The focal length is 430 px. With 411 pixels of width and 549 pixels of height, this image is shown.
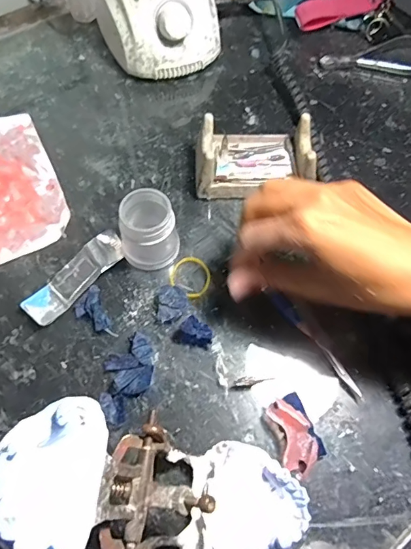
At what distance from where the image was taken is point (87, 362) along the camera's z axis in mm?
305

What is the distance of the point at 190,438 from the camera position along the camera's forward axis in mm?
285

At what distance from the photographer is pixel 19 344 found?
0.308m

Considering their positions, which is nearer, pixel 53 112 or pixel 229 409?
pixel 229 409

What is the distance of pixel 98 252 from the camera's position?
1.085 feet

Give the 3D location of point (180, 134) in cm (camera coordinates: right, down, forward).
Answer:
(-2.3, -13.1, 39.9)

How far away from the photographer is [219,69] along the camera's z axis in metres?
0.435

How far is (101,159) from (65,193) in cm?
4.8

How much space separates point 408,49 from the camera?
1.497ft

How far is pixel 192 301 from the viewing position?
323mm

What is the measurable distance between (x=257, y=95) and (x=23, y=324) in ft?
0.988

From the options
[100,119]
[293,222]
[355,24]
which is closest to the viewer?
[293,222]

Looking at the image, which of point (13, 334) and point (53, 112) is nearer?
point (13, 334)

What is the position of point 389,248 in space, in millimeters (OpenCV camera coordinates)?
(99, -14, 234)

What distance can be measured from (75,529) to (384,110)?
422 millimetres

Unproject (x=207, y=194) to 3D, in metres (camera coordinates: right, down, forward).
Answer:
(0.002, -0.068, 0.360)

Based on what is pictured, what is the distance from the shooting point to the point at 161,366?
0.302 metres

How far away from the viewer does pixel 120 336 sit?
0.311m

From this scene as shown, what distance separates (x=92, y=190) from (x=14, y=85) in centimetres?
15.7

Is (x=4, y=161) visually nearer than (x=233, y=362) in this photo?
No

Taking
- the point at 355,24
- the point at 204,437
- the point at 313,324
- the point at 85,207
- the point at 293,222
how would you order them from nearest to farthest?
the point at 293,222 → the point at 204,437 → the point at 313,324 → the point at 85,207 → the point at 355,24

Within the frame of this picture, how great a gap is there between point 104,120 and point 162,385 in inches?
9.92

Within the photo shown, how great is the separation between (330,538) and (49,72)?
459 mm
